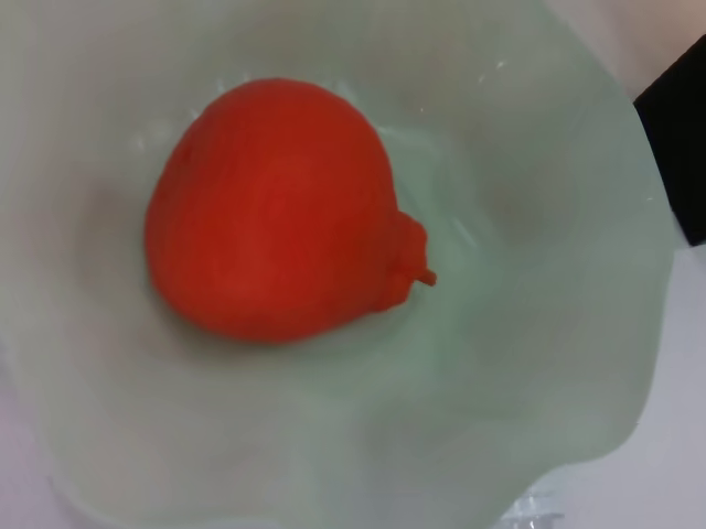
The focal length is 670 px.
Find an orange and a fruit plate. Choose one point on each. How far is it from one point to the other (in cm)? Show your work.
Orange: at (277, 226), depth ≈ 18.1 cm
Fruit plate: at (552, 365), depth ≈ 23.3 cm
Offset across the image ≈ 10.0 cm
Depth offset = 23.3 − 18.1 = 5.2 cm
Straight-line distance = √(offset across the image² + depth offset²) = √(10.0² + 5.2²) = 11.3 cm
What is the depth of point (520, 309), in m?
0.250
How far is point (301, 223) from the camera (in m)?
0.183
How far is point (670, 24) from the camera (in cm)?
34.2
